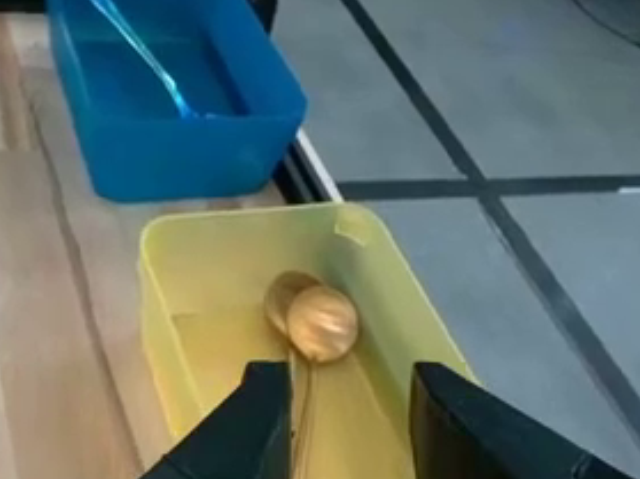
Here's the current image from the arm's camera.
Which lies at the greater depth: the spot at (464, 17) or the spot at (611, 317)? The spot at (464, 17).
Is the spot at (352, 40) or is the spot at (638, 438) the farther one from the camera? The spot at (352, 40).
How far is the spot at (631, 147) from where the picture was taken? ~2.42 metres.
